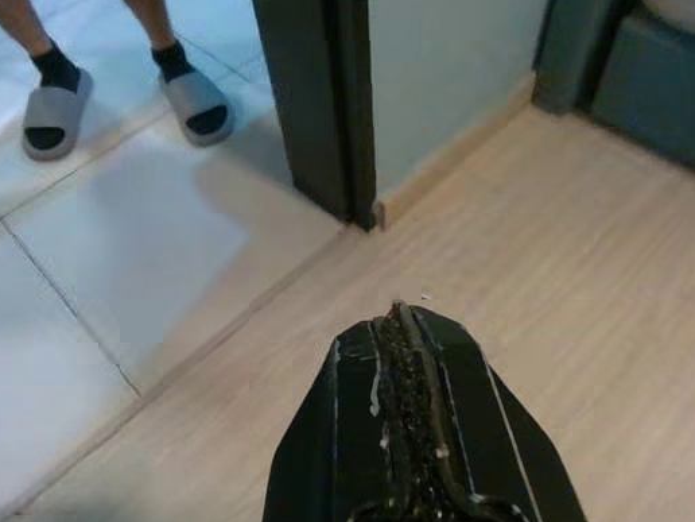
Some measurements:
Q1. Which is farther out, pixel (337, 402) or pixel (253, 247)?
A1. Pixel (253, 247).

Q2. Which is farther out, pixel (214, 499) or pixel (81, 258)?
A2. Pixel (81, 258).

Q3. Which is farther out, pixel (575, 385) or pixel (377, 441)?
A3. Pixel (575, 385).

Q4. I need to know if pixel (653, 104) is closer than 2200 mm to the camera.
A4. Yes.

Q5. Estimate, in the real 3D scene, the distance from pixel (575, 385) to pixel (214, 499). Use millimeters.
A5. 509 mm.

